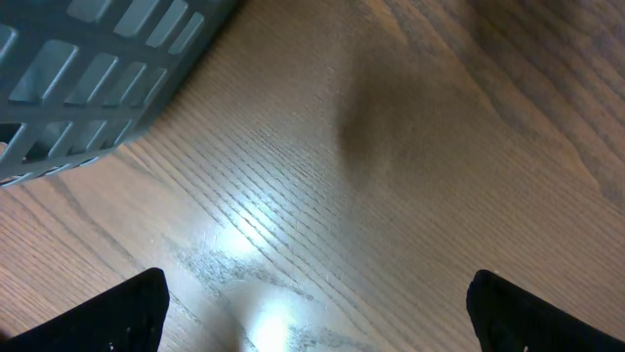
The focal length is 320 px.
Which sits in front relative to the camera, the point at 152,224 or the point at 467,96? the point at 467,96
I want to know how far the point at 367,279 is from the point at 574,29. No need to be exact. about 21 cm
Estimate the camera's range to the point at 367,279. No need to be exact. about 23 cm
